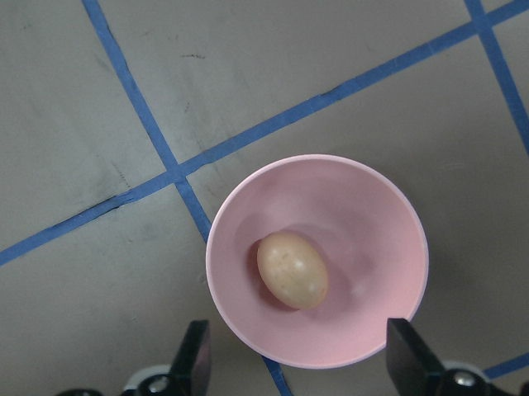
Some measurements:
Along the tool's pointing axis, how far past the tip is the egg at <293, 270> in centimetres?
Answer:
8.6
